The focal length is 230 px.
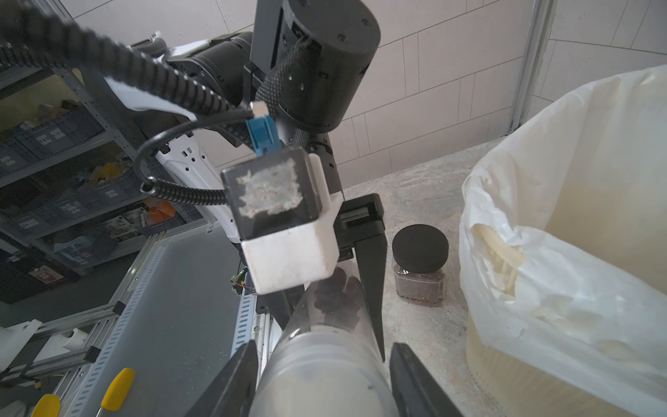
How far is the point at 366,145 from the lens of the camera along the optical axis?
0.734m

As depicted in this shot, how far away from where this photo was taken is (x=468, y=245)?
17.8cm

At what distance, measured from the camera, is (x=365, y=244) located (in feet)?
0.534

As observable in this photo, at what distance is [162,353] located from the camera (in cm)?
52.2

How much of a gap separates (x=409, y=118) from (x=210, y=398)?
0.767 m

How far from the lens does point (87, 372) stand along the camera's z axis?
543 mm

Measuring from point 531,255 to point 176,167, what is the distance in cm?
44.4

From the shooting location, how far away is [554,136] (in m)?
0.206

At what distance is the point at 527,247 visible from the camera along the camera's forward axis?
0.127 m

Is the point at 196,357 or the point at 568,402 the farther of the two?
the point at 196,357

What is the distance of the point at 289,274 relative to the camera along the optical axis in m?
0.085

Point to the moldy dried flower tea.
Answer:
[335,292]

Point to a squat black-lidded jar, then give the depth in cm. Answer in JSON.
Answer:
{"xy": [420, 253], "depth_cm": 37.3}

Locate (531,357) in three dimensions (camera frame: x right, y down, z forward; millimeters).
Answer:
(131, 79, 146)

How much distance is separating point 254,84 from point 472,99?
0.722 metres

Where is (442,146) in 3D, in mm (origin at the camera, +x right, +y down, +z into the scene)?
(381, -222, 746)

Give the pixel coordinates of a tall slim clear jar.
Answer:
(325,325)

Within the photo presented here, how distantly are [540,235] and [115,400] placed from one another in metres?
0.700

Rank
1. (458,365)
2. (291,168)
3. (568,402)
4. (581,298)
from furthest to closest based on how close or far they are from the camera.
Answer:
(458,365) → (568,402) → (581,298) → (291,168)

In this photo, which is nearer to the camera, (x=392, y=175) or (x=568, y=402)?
(x=568, y=402)
